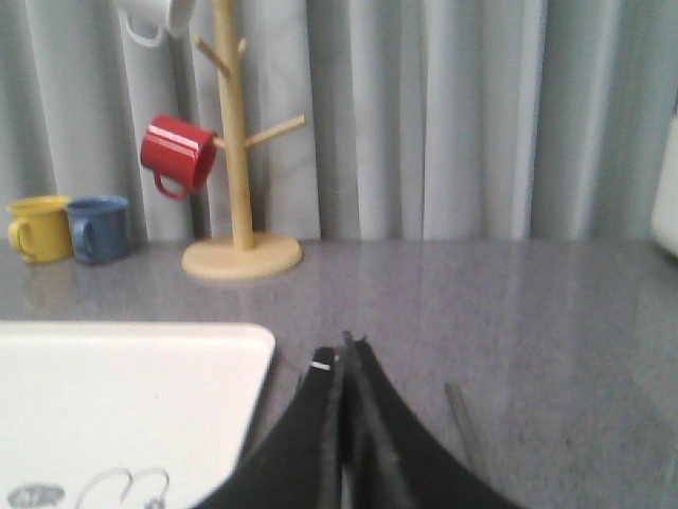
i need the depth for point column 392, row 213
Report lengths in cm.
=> It's 72.7 cm away.
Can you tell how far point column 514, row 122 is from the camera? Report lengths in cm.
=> 67.8 cm or so.
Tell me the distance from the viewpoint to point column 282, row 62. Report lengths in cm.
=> Roughly 66.2 cm from the viewpoint.
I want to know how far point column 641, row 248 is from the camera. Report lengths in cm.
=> The camera is 67.8 cm from point column 641, row 248.
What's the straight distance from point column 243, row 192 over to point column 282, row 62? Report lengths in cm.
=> approx 17.5 cm
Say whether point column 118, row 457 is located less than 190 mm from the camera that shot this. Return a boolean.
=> false
